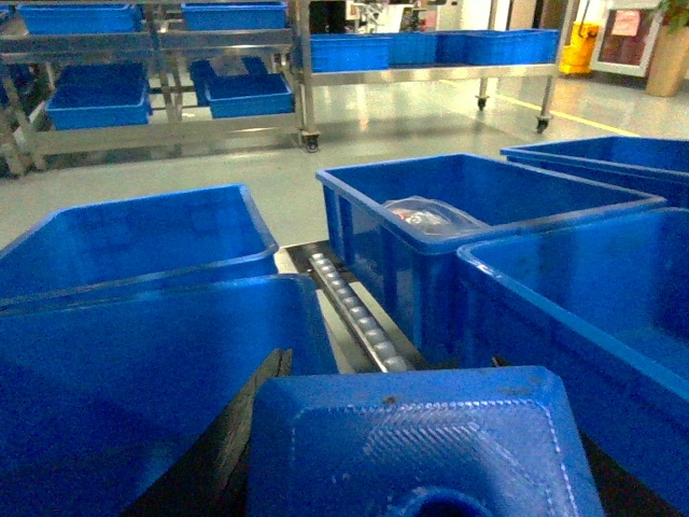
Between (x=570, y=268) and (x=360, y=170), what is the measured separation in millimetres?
483

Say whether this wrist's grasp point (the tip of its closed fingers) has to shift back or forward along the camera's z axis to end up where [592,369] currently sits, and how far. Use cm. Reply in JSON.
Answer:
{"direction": "forward", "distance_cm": 19.6}

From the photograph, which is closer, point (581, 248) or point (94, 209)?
point (581, 248)

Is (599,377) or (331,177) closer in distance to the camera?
(599,377)

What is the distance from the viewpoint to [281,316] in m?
0.41

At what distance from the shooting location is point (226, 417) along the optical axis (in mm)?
75

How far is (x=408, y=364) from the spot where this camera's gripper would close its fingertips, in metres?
0.47

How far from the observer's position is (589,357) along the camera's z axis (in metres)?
0.30

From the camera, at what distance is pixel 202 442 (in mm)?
72

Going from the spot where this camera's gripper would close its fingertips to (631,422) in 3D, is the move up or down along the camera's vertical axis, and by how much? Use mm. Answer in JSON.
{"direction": "down", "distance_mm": 77}

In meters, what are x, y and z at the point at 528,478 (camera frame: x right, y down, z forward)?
(0.024, 0.029, 0.060)

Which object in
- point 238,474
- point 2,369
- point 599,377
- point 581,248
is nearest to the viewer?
point 238,474

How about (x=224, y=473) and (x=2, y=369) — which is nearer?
(x=224, y=473)

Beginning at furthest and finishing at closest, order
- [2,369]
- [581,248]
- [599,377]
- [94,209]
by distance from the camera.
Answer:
[94,209] → [581,248] → [2,369] → [599,377]

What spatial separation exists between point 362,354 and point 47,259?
0.49 metres

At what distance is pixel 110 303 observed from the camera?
0.40 m

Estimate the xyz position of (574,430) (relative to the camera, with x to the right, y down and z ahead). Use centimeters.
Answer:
(3.2, 2.3, 6.1)

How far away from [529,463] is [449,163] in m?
0.95

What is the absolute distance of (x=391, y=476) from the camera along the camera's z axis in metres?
0.06

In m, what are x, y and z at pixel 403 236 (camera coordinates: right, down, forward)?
(0.059, -0.038, 0.517)

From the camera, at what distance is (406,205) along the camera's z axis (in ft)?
2.41

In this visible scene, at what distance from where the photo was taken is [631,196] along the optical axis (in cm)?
59.2

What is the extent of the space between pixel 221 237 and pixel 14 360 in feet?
1.47

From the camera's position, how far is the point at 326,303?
794 millimetres

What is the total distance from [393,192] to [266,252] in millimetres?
508

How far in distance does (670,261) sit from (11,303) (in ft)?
2.46

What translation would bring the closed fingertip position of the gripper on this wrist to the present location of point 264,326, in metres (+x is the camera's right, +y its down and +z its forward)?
(-0.094, 0.034, 0.315)
